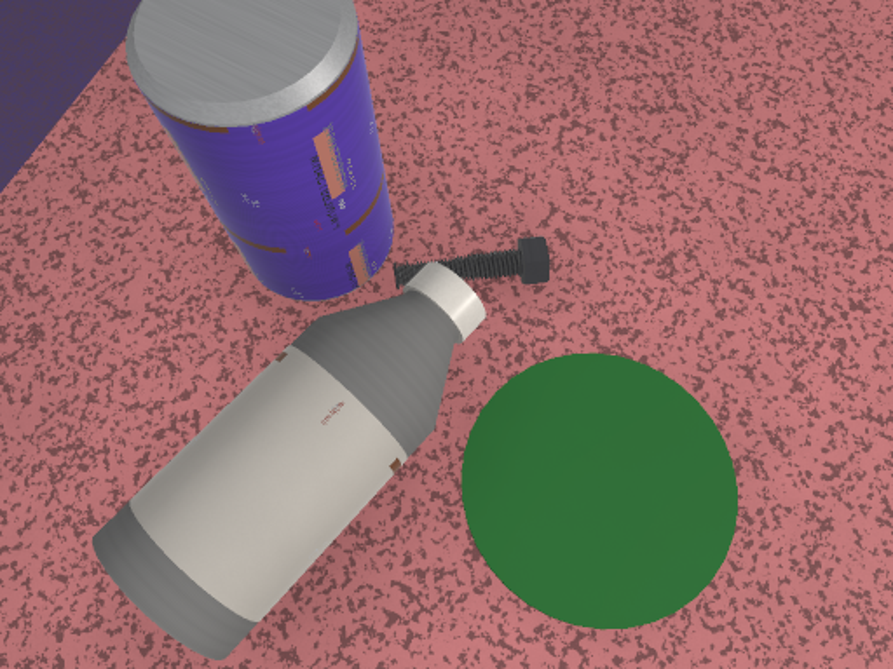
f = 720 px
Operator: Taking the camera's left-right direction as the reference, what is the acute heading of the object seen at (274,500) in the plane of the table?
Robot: approx. 48°
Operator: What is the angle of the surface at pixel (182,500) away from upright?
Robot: approx. 75°
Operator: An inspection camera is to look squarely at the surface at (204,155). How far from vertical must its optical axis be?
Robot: approx. 90°
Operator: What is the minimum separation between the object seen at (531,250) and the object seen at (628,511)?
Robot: approx. 3 cm
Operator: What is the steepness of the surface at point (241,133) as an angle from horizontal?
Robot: approx. 89°
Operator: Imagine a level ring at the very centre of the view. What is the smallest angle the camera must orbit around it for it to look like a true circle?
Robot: approx. 22°
